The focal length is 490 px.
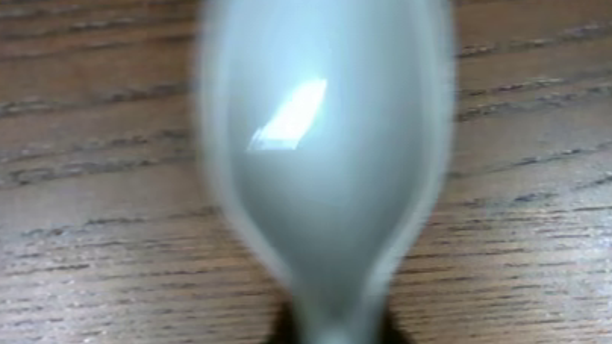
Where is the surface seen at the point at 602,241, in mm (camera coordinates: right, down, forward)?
(54, 13, 86)

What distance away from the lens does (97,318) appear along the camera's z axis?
0.10m

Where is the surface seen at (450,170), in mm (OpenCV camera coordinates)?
(24, 0, 80)

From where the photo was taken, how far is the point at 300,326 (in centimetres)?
9.2

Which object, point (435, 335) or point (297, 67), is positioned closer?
point (297, 67)

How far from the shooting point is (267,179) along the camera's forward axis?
0.262 ft

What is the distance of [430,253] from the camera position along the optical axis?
88 mm

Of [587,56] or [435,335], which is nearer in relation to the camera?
[587,56]

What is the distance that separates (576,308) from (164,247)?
0.262 feet

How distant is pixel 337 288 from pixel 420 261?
16 millimetres

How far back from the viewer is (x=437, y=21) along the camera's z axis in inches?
2.75

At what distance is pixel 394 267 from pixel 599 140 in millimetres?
41

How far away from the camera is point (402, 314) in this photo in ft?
0.31

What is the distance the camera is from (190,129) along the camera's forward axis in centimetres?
7.9

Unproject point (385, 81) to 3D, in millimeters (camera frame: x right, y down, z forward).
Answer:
(12, -13, 72)

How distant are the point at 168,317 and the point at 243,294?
0.051 feet

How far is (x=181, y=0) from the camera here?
0.07 metres

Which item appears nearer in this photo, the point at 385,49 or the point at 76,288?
the point at 385,49

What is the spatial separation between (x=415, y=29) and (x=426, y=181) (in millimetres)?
25

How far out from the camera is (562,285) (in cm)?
9.1

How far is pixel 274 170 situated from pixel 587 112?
5.1 cm
